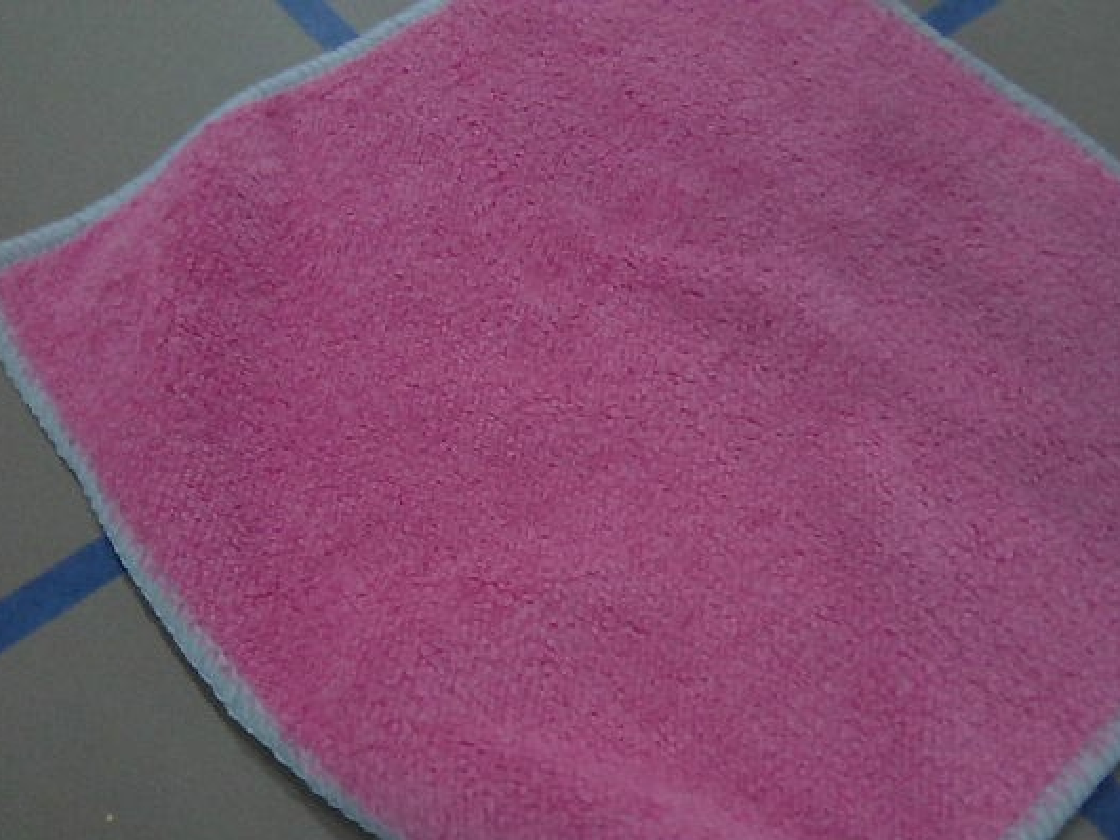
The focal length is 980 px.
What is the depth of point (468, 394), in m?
0.211
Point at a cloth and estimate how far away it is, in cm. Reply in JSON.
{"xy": [647, 487], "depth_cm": 20.3}
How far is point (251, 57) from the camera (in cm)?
25.8
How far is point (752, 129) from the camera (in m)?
0.245
